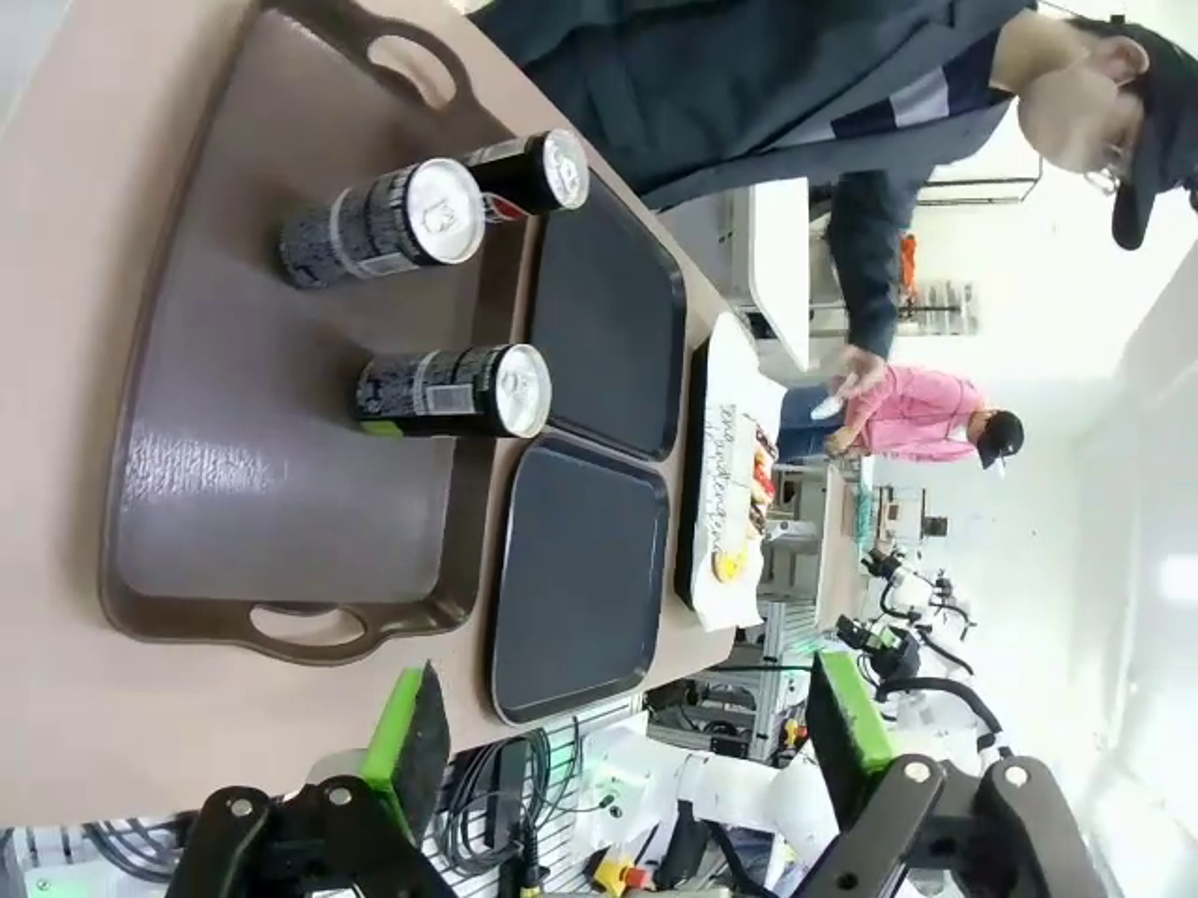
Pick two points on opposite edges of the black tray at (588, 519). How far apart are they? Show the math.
True size ≈ 26.7 cm
Edges: (564, 712), (596, 452)
Size in pixels = sqrt((596 - 564)^2 + (712 - 452)^2) = 262 px
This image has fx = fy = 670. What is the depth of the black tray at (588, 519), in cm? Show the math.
Depth = focal length * true size / size in pixels = 670 * 26.7 / 262 = 68.3 cm
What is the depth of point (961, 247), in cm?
375.3
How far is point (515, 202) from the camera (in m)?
0.398
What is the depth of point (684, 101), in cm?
64.1
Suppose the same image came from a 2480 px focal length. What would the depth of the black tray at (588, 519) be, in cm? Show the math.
Depth = focal length * true size / size in pixels = 2480 * 26.7 / 262 = 252.7 cm
